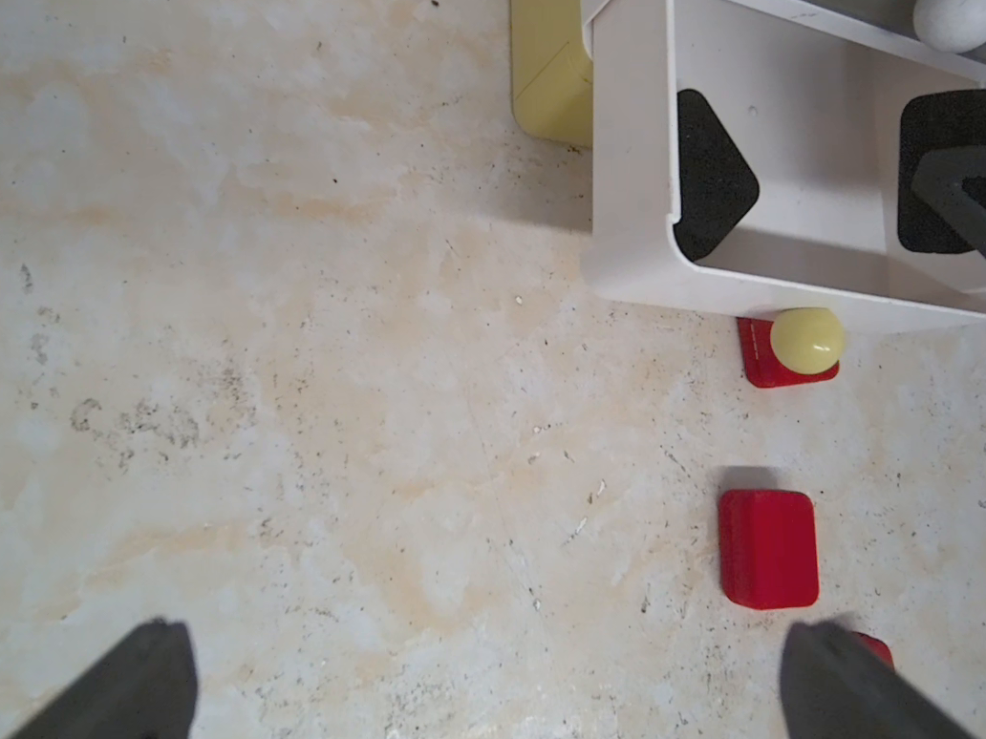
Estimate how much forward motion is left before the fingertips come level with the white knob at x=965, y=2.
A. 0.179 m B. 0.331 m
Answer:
A
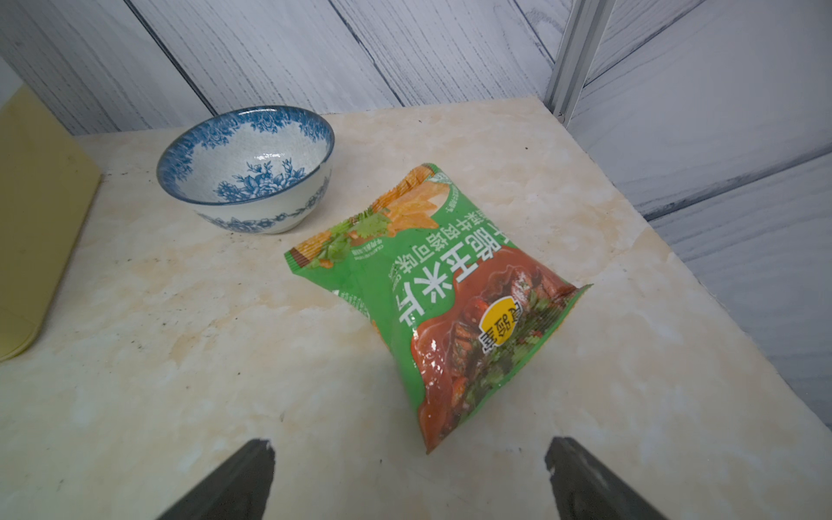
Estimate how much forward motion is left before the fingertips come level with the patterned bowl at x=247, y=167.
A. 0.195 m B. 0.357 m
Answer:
A
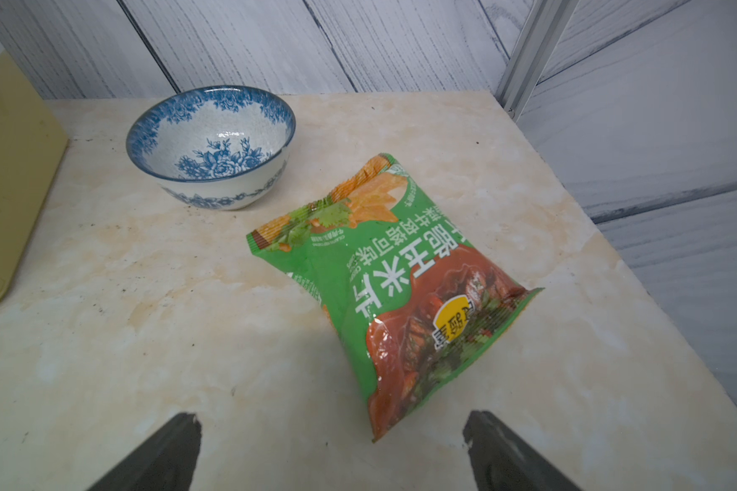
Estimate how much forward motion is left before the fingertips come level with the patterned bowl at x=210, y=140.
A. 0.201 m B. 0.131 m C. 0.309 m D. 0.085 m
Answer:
A
